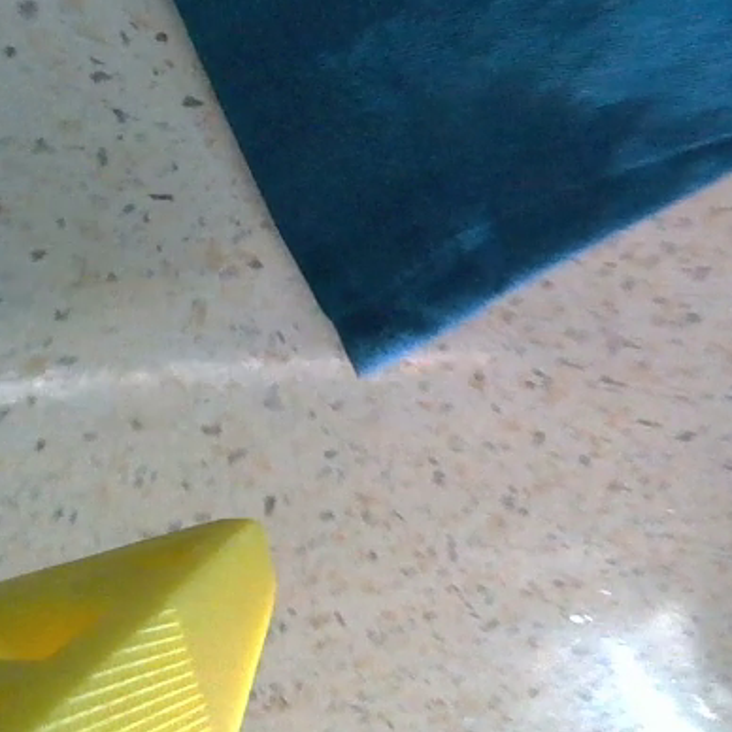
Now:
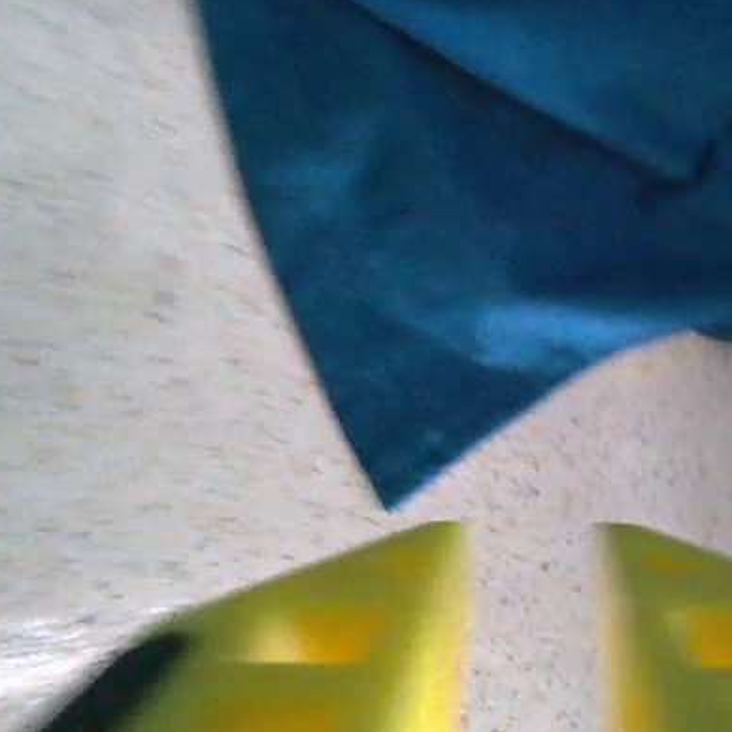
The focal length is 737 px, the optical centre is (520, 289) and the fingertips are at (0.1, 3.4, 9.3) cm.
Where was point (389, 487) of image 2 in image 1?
[364, 330]
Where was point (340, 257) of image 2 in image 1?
out of view
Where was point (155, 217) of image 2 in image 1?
out of view
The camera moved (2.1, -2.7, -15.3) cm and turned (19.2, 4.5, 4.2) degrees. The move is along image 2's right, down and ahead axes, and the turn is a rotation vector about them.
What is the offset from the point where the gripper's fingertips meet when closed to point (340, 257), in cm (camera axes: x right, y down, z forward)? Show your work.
Same point in image 1: out of view, so can't triangulate
Estimated depth ≈ 25.7 cm
Right of the camera = (x - centre x) · depth / focal length = (340 - 520) · 25.7 / 737 = -6.3 cm
Down from the camera = (y - centre y) · depth / focal length = (257 - 289) · 25.7 / 737 = -1.1 cm
Offset = (right, down, depth) - fingertips = (-6.3, -1.1, 25.7) - (0.1, 3.4, 9.3) = (-6.4, -4.5, 16.4) cm
Between the fingers? no
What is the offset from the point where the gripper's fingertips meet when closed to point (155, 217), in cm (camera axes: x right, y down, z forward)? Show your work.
Same point in image 1: out of view, so can't triangulate
Estimated depth ≈ 22.6 cm
Right of the camera = (x - centre x) · depth / focal length = (155 - 520) · 22.6 / 737 = -11.2 cm
Down from the camera = (y - centre y) · depth / focal length = (217 - 289) · 22.6 / 737 = -2.2 cm
Offset = (right, down, depth) - fingertips = (-11.2, -2.2, 22.6) - (0.1, 3.4, 9.3) = (-11.3, -5.6, 13.3) cm
Between the fingers? no
